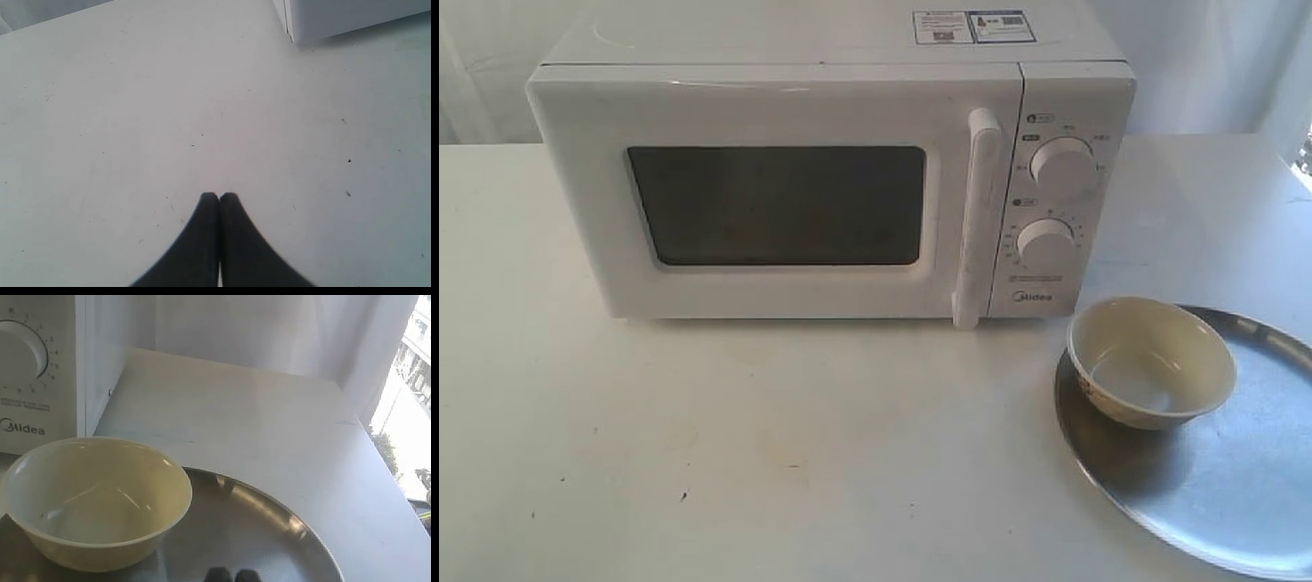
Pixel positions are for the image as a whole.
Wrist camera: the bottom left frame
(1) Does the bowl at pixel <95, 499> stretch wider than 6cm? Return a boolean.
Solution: True
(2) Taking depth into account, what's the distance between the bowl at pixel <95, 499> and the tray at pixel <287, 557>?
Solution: Straight line: 17.0cm.
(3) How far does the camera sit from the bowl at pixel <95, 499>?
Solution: Maybe 37.5cm.
